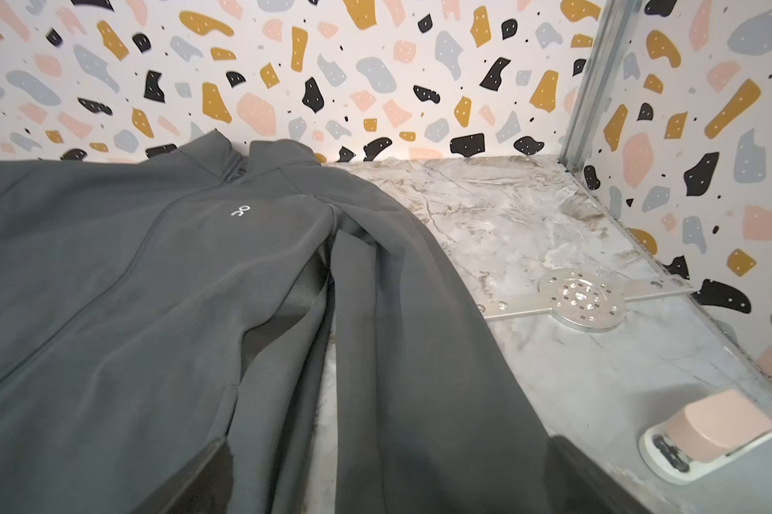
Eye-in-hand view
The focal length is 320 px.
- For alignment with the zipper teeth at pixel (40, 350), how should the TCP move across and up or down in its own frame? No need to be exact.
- 27 centimeters left, 7 centimeters down
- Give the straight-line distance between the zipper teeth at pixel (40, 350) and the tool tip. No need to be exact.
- 31 centimeters
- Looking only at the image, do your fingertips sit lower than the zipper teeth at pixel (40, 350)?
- yes
